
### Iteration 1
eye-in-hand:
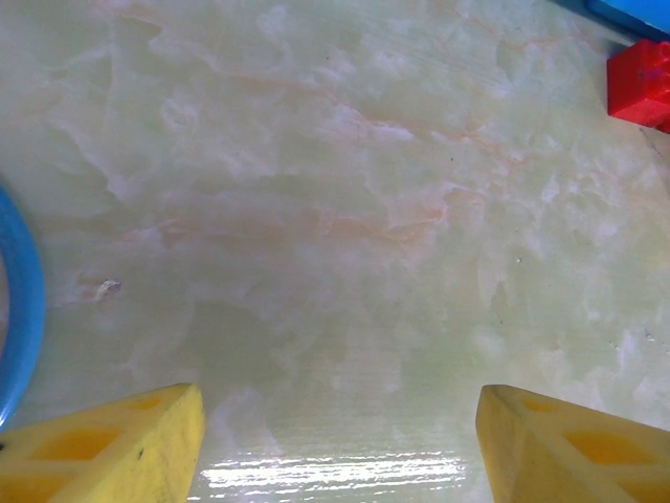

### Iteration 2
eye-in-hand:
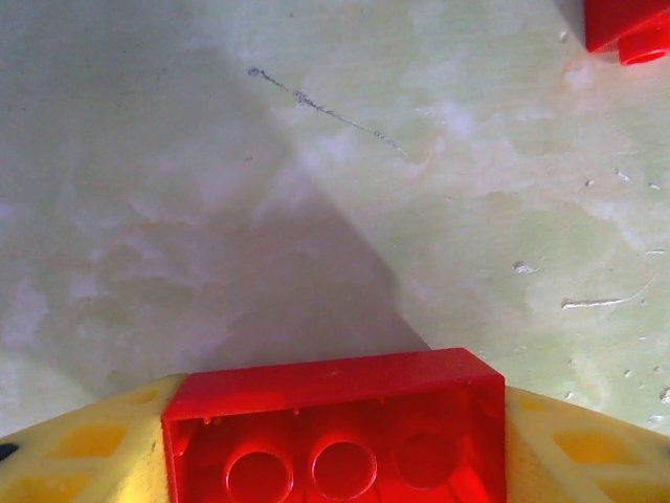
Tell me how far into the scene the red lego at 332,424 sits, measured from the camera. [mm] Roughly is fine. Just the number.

78

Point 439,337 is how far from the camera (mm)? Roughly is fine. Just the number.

101

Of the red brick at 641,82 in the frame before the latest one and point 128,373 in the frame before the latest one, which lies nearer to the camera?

point 128,373 in the frame before the latest one

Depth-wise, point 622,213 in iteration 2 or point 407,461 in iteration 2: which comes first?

point 407,461 in iteration 2

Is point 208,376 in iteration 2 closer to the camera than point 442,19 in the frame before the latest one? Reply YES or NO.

YES

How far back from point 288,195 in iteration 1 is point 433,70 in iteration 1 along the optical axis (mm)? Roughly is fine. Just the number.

26

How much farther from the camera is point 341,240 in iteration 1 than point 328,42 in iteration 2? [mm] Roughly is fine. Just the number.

65

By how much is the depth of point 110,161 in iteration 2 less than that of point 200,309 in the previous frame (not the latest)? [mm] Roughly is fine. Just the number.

49

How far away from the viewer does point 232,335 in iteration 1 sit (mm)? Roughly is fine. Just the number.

142

